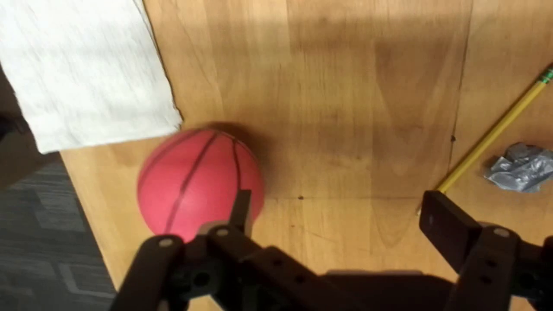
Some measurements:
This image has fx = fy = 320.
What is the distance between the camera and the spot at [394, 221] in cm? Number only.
35.9
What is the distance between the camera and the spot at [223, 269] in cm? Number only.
11.2
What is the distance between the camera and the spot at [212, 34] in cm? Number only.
30.3
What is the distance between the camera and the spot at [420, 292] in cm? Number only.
8.8
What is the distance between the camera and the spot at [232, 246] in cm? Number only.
10.7
